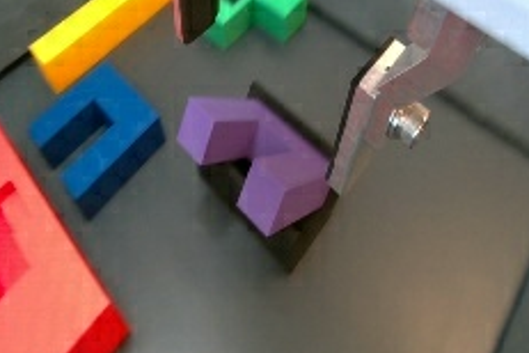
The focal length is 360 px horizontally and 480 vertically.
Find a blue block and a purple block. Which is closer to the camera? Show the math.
Blue block: at (104, 102), depth ≈ 37.7 cm
Purple block: at (285, 184), depth ≈ 24.4 cm
Compare the depths: 24.4 < 37.7
Closer: purple block
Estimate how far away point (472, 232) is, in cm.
32.0
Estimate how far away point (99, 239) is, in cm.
33.8
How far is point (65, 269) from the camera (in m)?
0.267
